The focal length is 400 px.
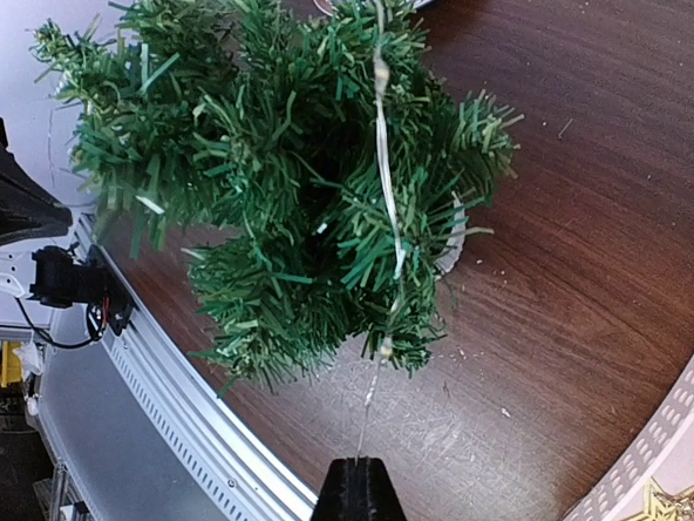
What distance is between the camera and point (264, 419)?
0.40m

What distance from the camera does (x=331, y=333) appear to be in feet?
0.47

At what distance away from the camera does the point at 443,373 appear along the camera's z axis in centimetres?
31.4

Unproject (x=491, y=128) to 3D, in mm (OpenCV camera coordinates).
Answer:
(51, -47, 129)

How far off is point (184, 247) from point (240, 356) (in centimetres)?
40.6

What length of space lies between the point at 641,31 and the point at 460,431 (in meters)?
0.40

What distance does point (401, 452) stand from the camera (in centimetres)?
31.9

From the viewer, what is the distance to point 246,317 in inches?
5.04

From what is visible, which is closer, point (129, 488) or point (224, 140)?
point (224, 140)

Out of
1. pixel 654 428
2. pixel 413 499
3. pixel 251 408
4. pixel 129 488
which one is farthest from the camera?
pixel 129 488

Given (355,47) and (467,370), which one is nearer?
(355,47)

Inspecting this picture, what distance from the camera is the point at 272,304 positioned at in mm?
130

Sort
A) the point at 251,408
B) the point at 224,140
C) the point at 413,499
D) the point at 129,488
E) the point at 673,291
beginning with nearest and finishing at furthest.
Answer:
the point at 224,140 < the point at 673,291 < the point at 413,499 < the point at 251,408 < the point at 129,488

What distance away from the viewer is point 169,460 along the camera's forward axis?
0.46m

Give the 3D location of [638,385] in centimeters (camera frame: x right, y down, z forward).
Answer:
(22.1, 9.4, 23.5)

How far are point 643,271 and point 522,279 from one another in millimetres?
100

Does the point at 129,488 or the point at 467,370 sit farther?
the point at 129,488

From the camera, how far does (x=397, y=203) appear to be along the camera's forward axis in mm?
118

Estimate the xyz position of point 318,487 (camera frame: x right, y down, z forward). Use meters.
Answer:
(-0.029, 0.226, 0.352)

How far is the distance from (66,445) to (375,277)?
2.912 feet

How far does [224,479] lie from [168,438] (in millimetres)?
114

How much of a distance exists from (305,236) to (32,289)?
536 mm

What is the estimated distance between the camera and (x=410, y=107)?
12.6cm
